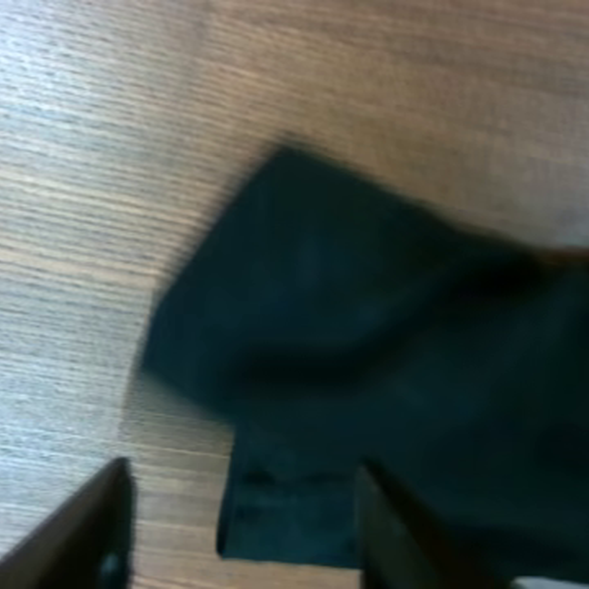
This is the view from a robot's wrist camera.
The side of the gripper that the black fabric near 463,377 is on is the right.
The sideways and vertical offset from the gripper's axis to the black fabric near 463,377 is 7.9 cm right and 4.0 cm down.
